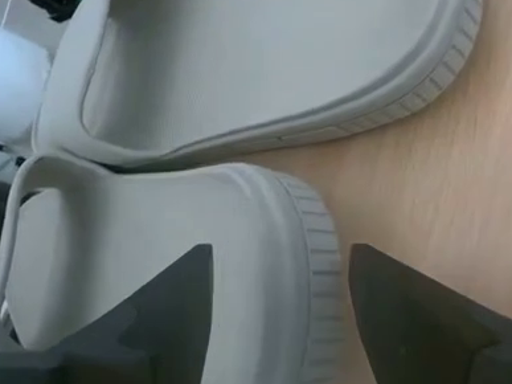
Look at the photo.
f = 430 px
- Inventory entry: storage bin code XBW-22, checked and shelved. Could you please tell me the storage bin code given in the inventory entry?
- The storage bin code is XBW-22.
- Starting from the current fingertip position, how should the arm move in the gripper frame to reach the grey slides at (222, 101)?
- left by 0.020 m, up by 0.027 m, forward by 0.074 m
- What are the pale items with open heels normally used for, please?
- Wearing on the feet
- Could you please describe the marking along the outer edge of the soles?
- The edge of the soles has a row of short, evenly spaced grooves.
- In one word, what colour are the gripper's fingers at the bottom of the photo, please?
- Black
